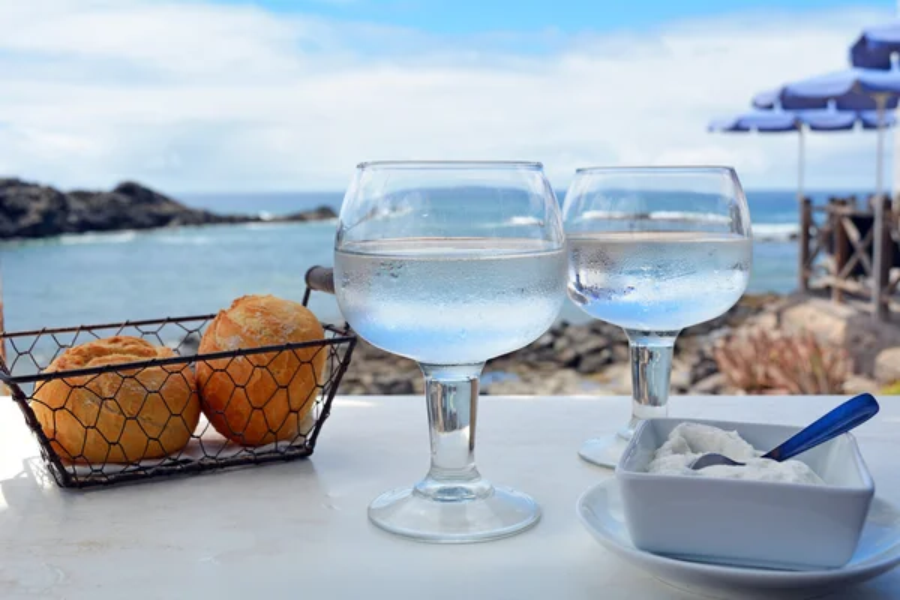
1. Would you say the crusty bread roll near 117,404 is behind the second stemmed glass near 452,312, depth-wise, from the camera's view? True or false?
True
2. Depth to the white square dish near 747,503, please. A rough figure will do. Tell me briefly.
It's roughly 23 inches from the lens.
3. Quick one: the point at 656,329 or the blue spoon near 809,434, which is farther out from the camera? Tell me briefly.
That's the point at 656,329.
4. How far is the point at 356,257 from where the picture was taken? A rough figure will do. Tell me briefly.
It's about 26 inches away.
